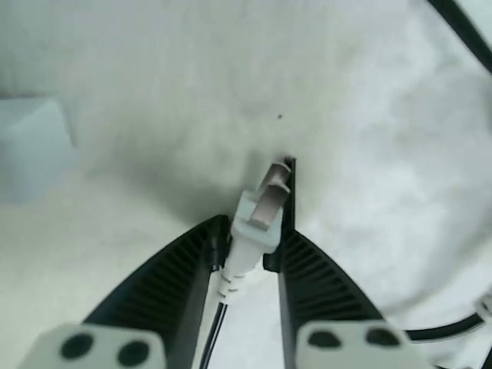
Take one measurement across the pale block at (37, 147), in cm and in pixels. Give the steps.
Physical size ≈ 3.3 cm
Edges: (37, 98), (37, 197)
Apparent size = 197 − 98 = 99 px
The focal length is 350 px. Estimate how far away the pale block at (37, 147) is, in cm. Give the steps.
Distance = focal length × physical size ÷ apparent size = 350 × 3.3 ÷ 99 = 11.7 cm
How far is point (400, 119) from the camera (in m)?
0.120
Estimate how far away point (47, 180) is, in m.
0.119
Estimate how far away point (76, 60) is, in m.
0.109
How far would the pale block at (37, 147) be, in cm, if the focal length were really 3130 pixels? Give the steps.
Distance = focal length × physical size ÷ apparent size = 3130 × 3.3 ÷ 99 = 104.3 cm
